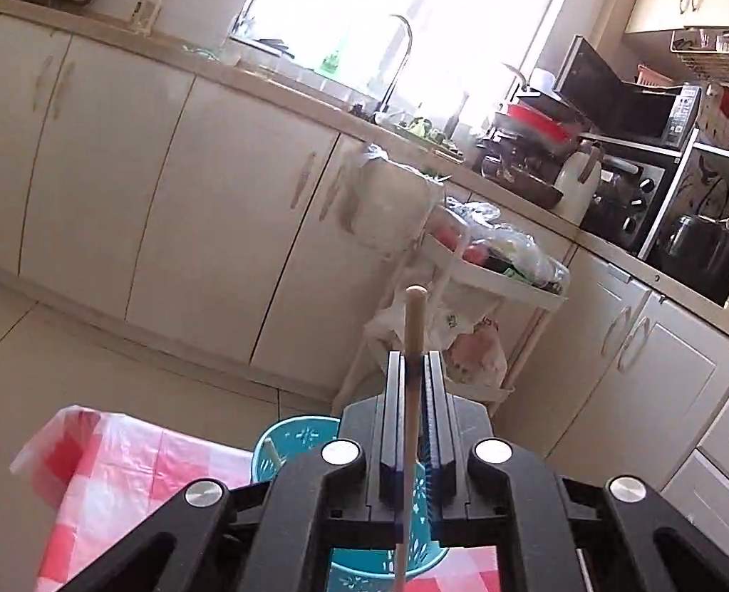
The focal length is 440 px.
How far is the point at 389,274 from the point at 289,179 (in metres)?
0.35

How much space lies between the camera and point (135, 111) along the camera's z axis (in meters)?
0.87

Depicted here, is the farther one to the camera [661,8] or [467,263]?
[661,8]

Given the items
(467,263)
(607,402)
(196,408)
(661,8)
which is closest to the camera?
(467,263)

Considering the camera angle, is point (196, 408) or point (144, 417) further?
point (196, 408)

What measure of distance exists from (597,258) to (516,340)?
32.4 centimetres

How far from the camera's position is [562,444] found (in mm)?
1023

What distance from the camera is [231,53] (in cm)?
130.0

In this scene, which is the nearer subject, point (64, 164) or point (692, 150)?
point (64, 164)

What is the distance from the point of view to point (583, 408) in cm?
99.3

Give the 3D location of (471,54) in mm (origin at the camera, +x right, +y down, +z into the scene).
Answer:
(411, -953, 1511)

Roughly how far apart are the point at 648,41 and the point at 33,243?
227.9cm

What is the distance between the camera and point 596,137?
1388 mm

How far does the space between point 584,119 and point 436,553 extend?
1544 millimetres

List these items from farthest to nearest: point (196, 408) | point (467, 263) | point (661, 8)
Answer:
1. point (661, 8)
2. point (196, 408)
3. point (467, 263)

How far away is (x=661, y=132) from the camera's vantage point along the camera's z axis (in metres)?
1.20

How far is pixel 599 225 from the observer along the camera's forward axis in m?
1.31

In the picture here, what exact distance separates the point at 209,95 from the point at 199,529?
102.1 cm

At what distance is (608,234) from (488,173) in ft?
1.53

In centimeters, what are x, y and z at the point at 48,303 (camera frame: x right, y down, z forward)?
(-91.9, 4.5, 102.9)

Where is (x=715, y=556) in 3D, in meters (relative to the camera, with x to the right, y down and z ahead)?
(0.051, 0.042, 0.041)

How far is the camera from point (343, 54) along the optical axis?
4.614 feet

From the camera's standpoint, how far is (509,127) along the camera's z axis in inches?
50.84
